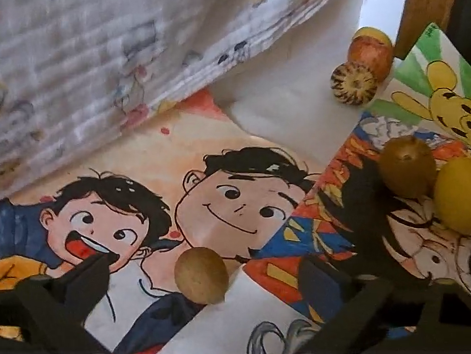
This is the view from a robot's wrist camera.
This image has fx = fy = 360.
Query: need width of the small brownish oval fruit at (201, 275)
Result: 27 mm
